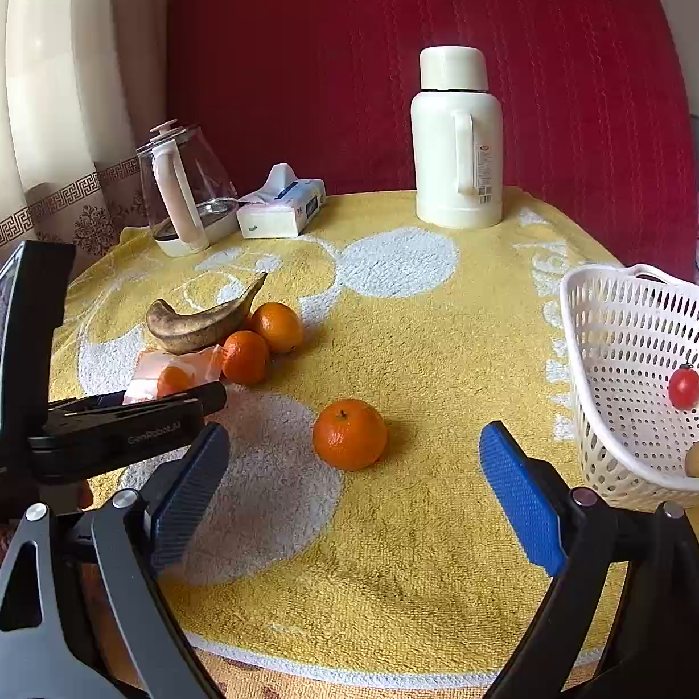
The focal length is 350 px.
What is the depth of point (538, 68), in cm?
65.2
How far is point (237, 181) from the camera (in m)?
0.99
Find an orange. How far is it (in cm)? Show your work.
Position in the image: (350, 430)
Edges: (317, 417), (382, 452)
Size in the image = sqrt((382 - 317)**2 + (452 - 417)**2) = 74 px
Real size ~ 4.0 cm
Distance = focal length * real size / size in the image = 350 * 4.0 / 74 = 18.9 cm
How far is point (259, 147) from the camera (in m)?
0.93
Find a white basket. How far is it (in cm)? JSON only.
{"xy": [632, 330], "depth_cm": 19.1}
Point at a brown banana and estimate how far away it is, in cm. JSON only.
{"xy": [179, 332], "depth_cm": 23.7}
